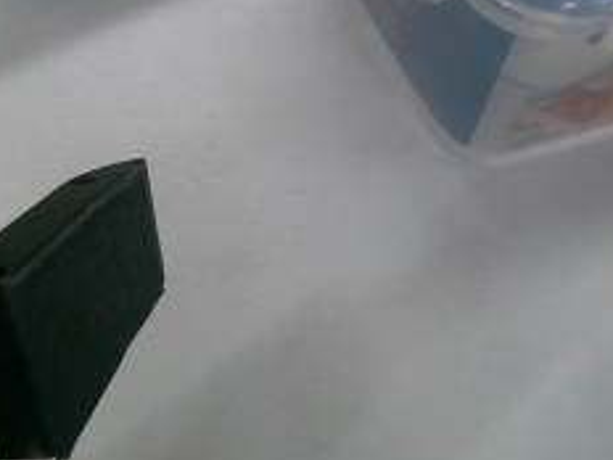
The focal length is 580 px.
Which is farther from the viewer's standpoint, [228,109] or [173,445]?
[228,109]

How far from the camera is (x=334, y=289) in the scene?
14.8 cm

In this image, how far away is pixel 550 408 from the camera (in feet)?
0.441

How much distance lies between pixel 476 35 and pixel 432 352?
0.252 feet

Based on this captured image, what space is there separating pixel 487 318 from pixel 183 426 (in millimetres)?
78

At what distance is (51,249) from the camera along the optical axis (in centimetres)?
7.4

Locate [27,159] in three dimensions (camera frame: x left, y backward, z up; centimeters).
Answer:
(7.7, -16.7, 2.0)

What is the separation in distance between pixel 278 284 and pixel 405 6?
86 mm

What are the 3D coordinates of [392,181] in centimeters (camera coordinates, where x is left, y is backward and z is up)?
(-2.5, -16.5, 1.4)

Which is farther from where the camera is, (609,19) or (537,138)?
(537,138)

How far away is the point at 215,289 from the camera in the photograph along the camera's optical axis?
0.148 metres

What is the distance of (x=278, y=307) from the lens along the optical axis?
0.146 m

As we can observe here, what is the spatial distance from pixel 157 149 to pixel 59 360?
4.03 inches

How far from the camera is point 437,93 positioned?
0.161 metres

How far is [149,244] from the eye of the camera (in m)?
0.099

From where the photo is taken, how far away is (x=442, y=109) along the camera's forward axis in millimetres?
161

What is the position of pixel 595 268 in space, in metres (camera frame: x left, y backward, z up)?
(-0.080, -0.152, -0.011)

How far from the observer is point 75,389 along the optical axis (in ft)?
0.258

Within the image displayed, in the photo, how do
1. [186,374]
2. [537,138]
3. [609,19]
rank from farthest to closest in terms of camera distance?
[537,138] > [186,374] > [609,19]

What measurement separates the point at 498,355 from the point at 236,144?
3.67 inches

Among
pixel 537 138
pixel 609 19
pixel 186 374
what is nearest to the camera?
pixel 609 19

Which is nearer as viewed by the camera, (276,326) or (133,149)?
(276,326)
